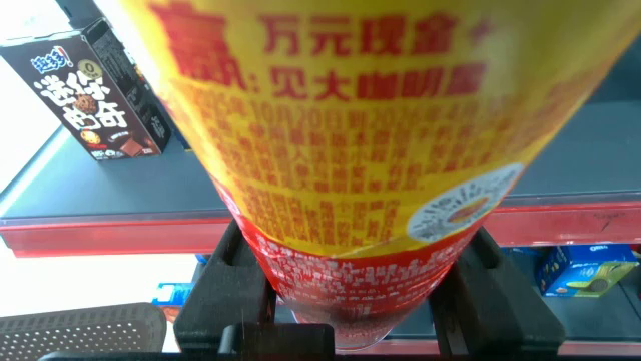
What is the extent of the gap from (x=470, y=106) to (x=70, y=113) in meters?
0.432

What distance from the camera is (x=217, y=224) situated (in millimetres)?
319

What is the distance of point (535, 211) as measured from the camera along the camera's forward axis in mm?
292

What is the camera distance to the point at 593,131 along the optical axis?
0.339 metres

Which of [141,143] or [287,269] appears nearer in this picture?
[287,269]

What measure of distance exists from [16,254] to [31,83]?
0.190 meters

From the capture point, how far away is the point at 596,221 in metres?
0.289

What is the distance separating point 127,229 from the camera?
0.336m

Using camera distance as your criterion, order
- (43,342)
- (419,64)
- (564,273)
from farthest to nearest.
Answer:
(564,273), (43,342), (419,64)

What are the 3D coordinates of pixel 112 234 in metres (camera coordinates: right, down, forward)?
(-0.218, 0.049, 0.340)

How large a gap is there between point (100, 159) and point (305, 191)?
1.477ft

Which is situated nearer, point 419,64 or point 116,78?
point 419,64

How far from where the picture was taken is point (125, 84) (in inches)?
13.46

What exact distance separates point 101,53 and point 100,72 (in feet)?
0.059

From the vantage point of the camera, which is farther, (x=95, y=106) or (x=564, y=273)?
(x=564, y=273)

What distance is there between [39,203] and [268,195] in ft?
1.443

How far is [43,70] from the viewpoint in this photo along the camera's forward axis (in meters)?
0.313

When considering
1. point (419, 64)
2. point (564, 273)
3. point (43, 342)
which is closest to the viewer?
point (419, 64)

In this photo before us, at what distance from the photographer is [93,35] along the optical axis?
0.991ft

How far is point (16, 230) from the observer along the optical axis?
349 millimetres

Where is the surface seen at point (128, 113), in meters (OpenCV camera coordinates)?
(-0.210, -0.080, 0.355)

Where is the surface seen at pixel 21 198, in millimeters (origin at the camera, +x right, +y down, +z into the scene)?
(-342, 12, 370)

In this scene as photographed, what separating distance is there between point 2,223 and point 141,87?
0.683 ft
